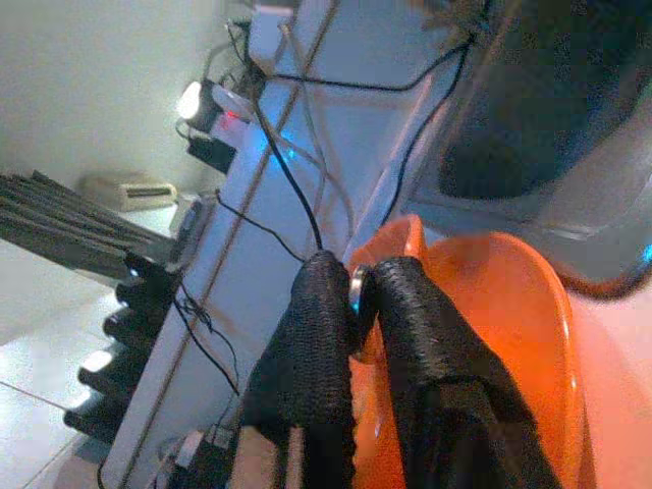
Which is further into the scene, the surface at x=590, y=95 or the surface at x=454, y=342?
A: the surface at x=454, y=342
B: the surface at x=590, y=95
B
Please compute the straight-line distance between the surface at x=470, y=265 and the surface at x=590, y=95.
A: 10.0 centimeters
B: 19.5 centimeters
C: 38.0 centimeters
C
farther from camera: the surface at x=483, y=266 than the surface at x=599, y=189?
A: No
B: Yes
B
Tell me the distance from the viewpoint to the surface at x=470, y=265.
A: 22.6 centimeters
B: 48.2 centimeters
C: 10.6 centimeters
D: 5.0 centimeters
A
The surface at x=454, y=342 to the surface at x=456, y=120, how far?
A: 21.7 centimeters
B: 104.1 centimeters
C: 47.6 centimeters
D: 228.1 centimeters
C
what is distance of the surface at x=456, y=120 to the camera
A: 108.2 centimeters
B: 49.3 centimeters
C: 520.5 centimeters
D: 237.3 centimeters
B
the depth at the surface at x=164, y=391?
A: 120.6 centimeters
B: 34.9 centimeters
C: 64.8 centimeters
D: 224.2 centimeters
C
